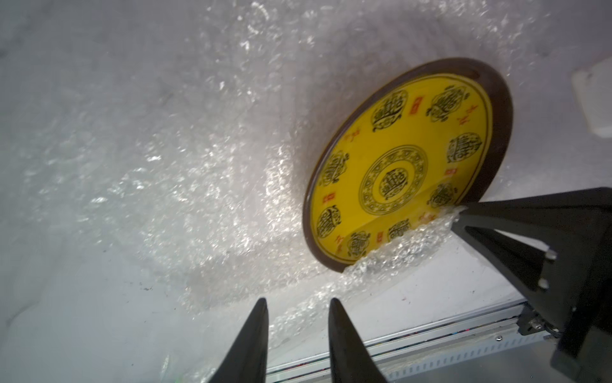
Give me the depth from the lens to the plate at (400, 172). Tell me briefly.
16.2 cm from the camera.
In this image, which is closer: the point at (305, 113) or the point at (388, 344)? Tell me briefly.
The nearer one is the point at (305, 113).
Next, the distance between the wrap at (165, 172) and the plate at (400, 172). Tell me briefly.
Around 16.9 cm, point to point.
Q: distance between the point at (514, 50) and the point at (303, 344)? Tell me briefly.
My estimate is 32.3 cm.
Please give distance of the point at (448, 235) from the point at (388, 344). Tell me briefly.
Around 18.2 cm.
